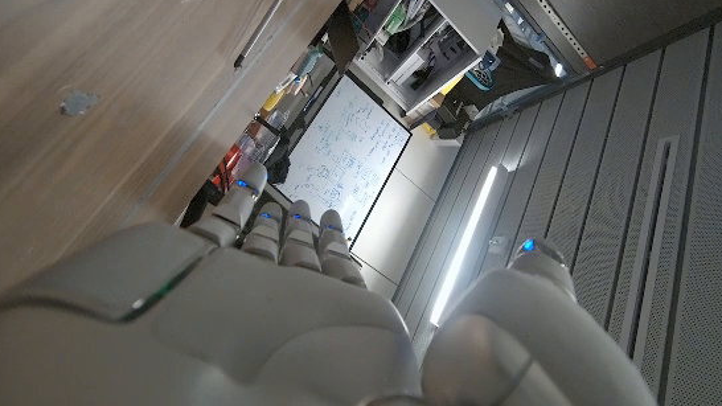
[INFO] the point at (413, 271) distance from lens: 2597 millimeters
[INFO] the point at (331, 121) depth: 2297 millimeters
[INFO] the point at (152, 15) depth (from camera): 181 millimeters
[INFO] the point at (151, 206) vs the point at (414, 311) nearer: the point at (151, 206)
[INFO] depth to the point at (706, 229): 1133 millimeters
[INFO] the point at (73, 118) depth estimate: 175 millimeters
